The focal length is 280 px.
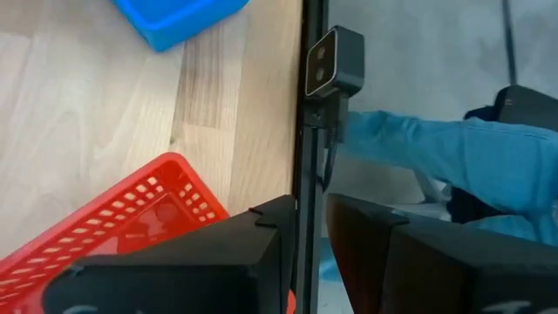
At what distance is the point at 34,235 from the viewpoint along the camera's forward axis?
16.5 cm

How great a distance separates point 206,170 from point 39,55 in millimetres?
127

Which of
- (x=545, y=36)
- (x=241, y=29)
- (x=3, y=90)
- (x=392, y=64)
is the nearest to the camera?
(x=3, y=90)

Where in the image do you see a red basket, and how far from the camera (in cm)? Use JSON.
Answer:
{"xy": [114, 228], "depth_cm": 17.6}

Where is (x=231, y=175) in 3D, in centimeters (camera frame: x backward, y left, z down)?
(-20.8, 3.7, 1.2)

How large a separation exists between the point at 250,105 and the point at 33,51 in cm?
14.2

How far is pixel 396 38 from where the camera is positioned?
0.88 metres

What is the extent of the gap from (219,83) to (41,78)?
11.1 cm

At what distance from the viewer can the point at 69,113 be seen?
0.586 feet

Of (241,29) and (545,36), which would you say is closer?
(241,29)

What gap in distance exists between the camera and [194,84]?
20.8cm

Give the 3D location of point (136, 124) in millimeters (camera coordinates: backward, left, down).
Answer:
(-191, 99, -24)

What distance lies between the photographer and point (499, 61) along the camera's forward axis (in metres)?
1.02

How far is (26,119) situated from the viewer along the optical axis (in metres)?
0.17

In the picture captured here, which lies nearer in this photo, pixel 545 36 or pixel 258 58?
pixel 258 58

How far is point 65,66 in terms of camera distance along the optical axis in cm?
18.2

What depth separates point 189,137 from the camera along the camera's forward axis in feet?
0.66

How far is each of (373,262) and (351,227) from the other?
0.01 m
